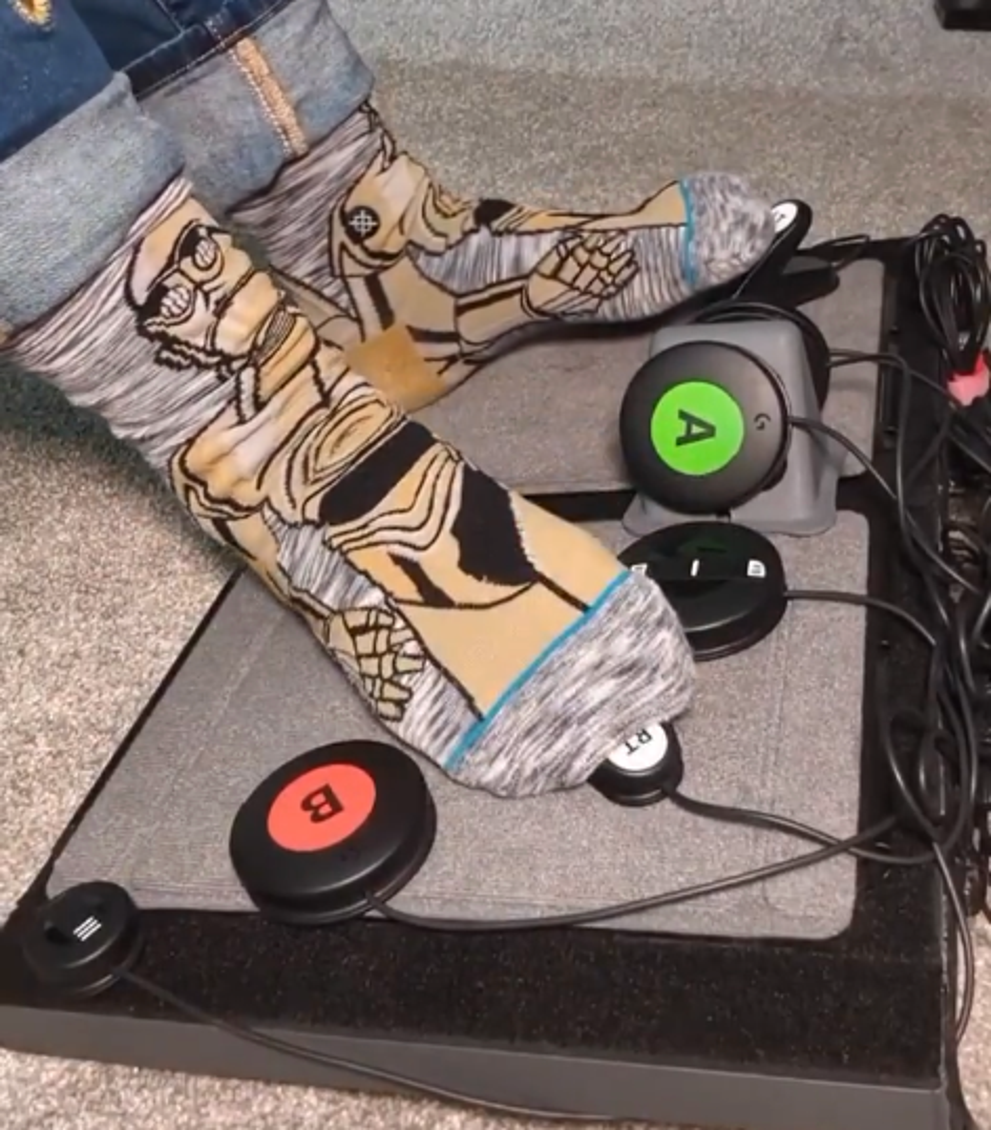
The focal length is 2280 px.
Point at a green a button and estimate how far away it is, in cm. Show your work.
Position in the image: (698, 429)
Edges: (677, 385), (717, 471)
Apparent size = √((717 - 677)² + (471 - 385)²) = 95 px
Real size ≈ 4.0 cm
Depth = focal length × real size / apparent size = 2280 × 4.0 / 95 = 96.0 cm
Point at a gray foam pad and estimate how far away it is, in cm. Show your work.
Position in the image: (536, 841)
Edges: (95, 803), (857, 765)
Apparent size = √((857 - 95)² + (803 - 765)²) = 763 px
Real size ≈ 30.3 cm
Depth = focal length × real size / apparent size = 2280 × 30.3 / 763 = 90.5 cm
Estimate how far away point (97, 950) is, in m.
0.88
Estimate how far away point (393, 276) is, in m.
1.14
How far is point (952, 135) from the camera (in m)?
1.41
